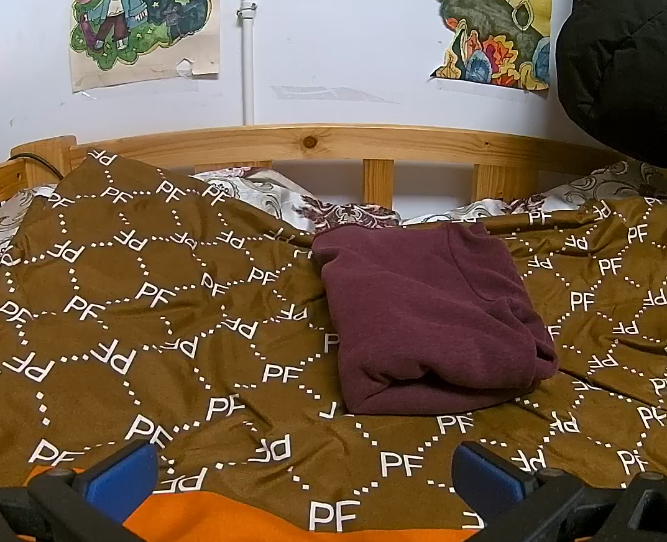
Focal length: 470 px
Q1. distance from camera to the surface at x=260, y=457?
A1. roughly 293 millimeters

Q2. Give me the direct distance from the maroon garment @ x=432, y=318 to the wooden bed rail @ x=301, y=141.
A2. roughly 405 millimeters

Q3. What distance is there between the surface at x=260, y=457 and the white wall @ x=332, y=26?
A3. roughly 657 millimeters

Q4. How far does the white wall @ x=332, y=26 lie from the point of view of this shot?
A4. roughly 681 millimeters

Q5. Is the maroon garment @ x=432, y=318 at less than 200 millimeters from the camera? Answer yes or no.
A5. no

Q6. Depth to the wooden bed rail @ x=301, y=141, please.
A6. roughly 678 millimeters

